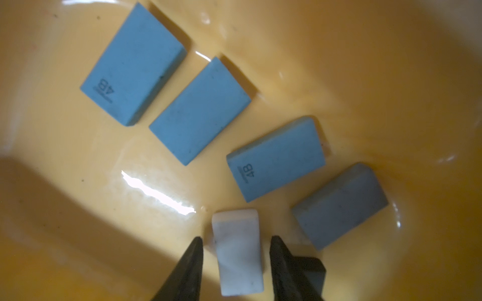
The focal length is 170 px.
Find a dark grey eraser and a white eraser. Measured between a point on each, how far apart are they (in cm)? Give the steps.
Dark grey eraser: pixel (350, 199), depth ≈ 8.5 cm
White eraser: pixel (235, 225), depth ≈ 8.9 cm
Offset in the image plane ≈ 5.9 cm
Depth offset = 8.9 − 8.5 = 0.4 cm
Distance = √(offset in the image plane² + depth offset²) = √(5.9² + 0.4²) = 5.9 cm
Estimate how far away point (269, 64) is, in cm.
8.1
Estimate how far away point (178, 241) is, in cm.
10.0
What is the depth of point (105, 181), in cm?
9.3
